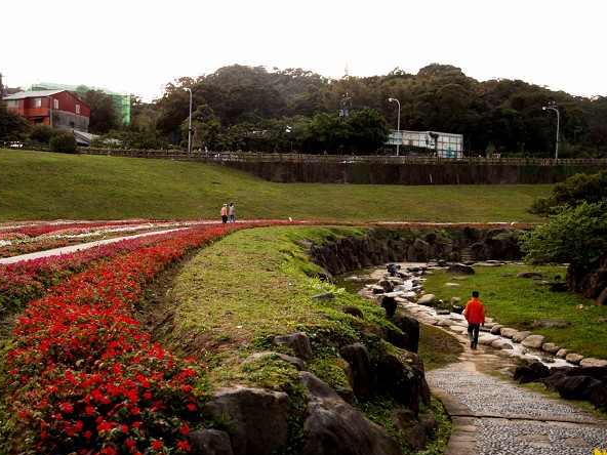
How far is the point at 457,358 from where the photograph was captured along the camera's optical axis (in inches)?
787

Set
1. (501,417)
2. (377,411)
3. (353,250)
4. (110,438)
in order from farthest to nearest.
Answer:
(353,250) → (501,417) → (377,411) → (110,438)

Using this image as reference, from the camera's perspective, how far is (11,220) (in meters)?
43.8

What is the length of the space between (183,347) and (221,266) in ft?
29.5

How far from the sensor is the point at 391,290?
32.8 metres

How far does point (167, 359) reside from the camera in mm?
9268

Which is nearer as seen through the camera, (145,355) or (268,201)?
(145,355)

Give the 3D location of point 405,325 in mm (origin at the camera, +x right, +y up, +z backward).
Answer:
(2665, -2563, -17611)

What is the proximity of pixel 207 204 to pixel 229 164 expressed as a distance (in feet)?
60.3

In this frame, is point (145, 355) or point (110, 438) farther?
point (145, 355)

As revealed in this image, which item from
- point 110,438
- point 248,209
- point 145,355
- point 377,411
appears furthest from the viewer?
point 248,209

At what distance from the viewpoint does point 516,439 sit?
12321 millimetres

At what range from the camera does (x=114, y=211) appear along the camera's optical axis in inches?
2001

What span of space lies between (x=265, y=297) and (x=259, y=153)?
63.5 m

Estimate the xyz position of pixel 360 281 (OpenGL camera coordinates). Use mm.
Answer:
(3032, -2876, -35871)

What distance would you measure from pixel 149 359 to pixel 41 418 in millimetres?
1806

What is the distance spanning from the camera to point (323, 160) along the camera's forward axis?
250 ft

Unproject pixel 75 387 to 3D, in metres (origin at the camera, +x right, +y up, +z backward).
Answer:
(-2.81, -1.98, -8.12)

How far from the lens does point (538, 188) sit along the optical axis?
260ft

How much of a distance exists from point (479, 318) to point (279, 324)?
11270 mm

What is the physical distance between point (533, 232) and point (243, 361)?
27.1 m

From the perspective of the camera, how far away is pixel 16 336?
11.0m

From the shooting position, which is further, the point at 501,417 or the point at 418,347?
the point at 418,347
